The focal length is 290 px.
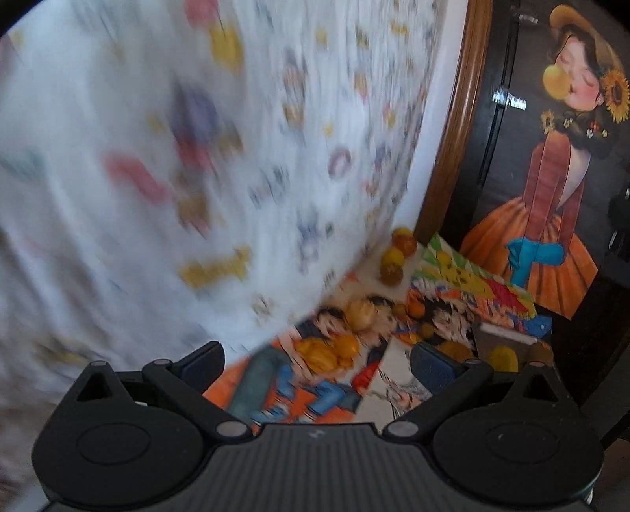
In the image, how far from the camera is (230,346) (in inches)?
10.02

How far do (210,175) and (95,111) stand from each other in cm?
8.3

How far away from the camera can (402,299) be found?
560 mm

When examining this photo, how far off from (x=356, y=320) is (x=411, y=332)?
11.8 centimetres

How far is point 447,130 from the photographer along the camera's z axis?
2.221 feet

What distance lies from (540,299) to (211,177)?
3.913ft

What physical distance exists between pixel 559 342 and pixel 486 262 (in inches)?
20.42

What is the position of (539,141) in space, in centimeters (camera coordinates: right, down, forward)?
(75.9, -45.3, 70.4)

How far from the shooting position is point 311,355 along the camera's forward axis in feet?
1.238

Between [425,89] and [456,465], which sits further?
[425,89]

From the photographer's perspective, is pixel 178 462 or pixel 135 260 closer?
pixel 178 462

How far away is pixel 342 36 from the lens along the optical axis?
7.78 inches

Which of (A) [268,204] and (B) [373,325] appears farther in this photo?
(B) [373,325]

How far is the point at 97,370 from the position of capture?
0.076m

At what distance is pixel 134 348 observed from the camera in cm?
15.5

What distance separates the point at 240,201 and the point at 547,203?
1056 millimetres

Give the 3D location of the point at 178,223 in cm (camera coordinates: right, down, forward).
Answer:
(-8.0, -2.9, 15.4)

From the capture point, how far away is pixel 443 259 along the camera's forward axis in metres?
0.774

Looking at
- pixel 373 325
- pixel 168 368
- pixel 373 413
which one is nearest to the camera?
pixel 168 368

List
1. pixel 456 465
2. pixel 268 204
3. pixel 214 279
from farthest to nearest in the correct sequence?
pixel 268 204 → pixel 214 279 → pixel 456 465

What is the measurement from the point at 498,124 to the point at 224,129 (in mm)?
998

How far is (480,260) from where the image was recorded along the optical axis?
0.967 m

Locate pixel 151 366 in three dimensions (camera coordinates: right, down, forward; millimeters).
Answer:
(-58, 32, 87)
